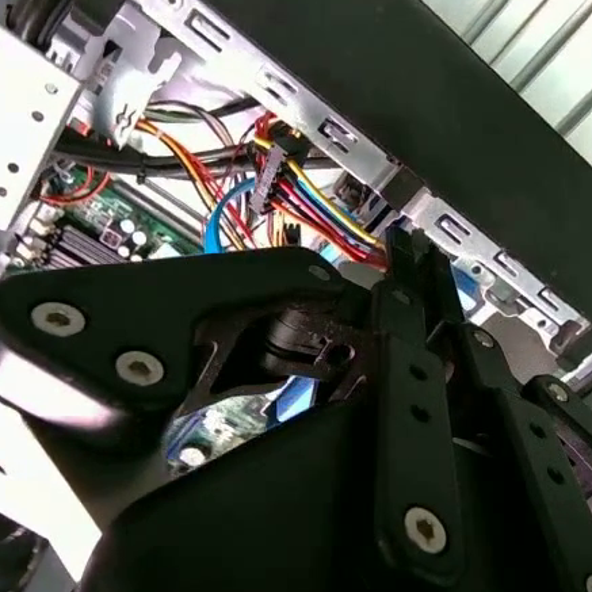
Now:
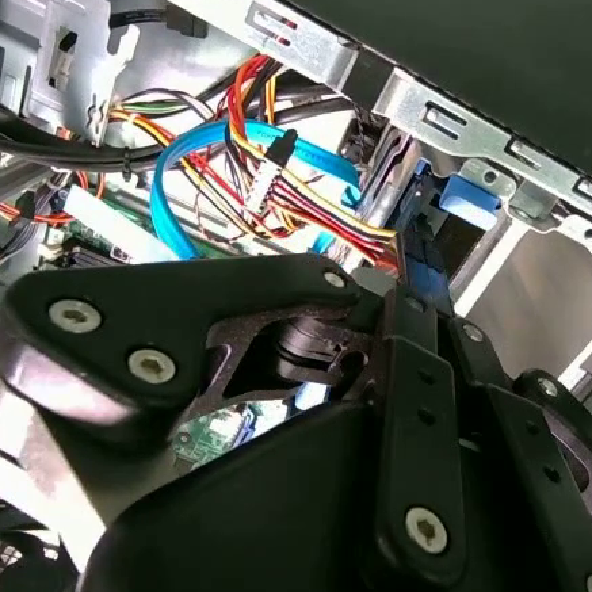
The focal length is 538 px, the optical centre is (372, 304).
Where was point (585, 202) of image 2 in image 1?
[544, 304]
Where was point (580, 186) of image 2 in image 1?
[543, 292]
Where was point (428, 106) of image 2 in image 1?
[444, 217]
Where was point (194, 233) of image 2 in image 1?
[183, 232]
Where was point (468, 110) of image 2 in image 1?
[473, 225]
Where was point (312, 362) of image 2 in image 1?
moved
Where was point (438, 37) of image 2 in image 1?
[463, 173]
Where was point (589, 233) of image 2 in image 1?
[542, 323]
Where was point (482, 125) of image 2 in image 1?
[481, 238]
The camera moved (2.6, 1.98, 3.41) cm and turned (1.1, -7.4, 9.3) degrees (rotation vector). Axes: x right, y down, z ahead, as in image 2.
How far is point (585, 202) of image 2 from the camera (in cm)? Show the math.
Same point in image 1: (544, 304)
Lens distortion: small
Corrected for the turn = (544, 304) rotated by (-1.1, 7.4, -9.3) degrees = (622, 280)
Shift in y = 280 - 202 = 78 px
Pixels from centre = 280 - 304 = -24 px
Depth = (focal length · move down - pixels from centre · move ahead) / shift = (538 · 1.98 - (-24) · 3.41) / 78 = (1065.24 - (-81.84)) / 78 = 1147.08 / 78 = 14.7 cm
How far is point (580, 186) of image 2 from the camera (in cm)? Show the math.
Same point in image 1: (543, 292)
Lens distortion: small
Corrected for the turn = (543, 292) rotated by (-1.1, 7.4, -9.3) degrees = (619, 267)
Shift in y = 267 - 186 = 81 px
Pixels from centre = 267 - 304 = -37 px
Depth = (focal length · move down - pixels from centre · move ahead) / shift = (538 · 1.98 - (-37) · 3.41) / 81 = (1065.24 - (-126.17)) / 81 = 1191.41 / 81 = 14.7 cm
